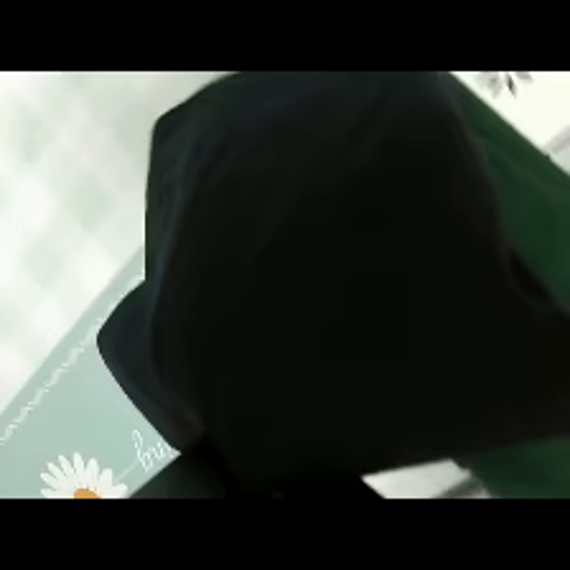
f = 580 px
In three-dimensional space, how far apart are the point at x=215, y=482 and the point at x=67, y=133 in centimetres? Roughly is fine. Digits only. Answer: 45
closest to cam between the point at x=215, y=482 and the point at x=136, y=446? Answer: point at x=215, y=482
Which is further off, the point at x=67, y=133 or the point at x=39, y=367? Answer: point at x=39, y=367
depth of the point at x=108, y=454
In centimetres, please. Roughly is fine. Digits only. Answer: 60
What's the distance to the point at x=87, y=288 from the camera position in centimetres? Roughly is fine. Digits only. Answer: 55
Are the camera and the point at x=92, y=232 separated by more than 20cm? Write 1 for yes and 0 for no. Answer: 1
